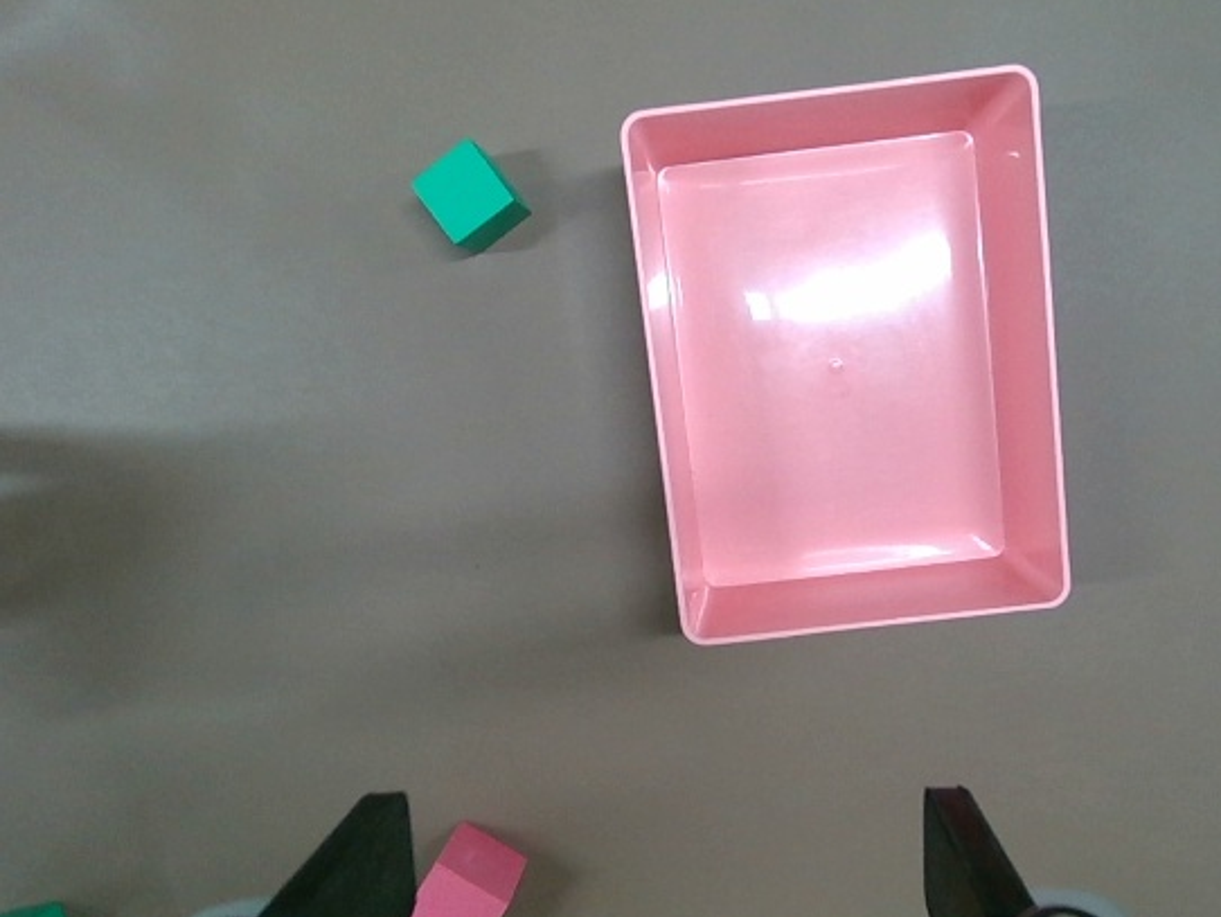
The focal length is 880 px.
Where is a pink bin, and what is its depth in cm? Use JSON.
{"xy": [843, 266], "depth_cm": 60.7}
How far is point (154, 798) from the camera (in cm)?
67.4
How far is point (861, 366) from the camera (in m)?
0.617
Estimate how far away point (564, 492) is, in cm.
63.5
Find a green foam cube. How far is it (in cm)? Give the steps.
Position in the image: (462, 188)
Edges: (437, 223), (501, 173)
Size in pixels = √((501 - 437)² + (223 - 173)²) = 81 px
Actual size ≈ 5.2 cm
Depth = focal length × actual size / size in pixels = 880 × 5.2 / 81 = 56.5 cm
